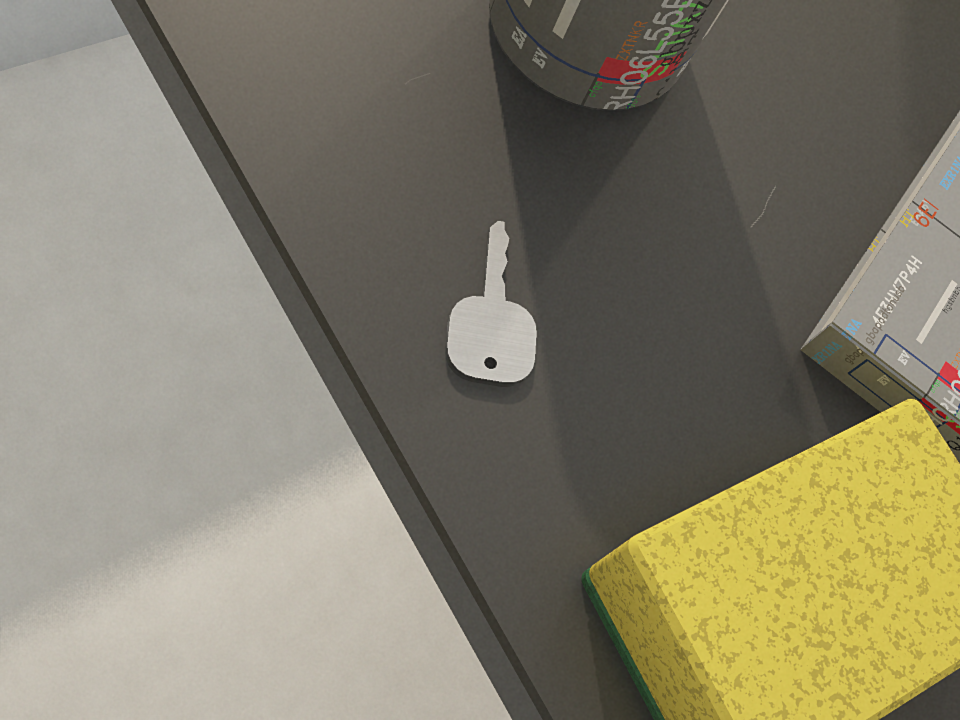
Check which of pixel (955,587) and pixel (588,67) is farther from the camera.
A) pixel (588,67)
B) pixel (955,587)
A)
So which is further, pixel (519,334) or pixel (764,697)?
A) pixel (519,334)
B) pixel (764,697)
A)
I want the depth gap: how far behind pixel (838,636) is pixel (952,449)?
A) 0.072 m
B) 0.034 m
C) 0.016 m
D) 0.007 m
A)
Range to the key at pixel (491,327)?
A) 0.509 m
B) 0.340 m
B)
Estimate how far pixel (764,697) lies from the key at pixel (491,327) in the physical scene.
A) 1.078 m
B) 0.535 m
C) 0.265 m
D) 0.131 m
D)
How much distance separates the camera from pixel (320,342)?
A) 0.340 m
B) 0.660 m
A)
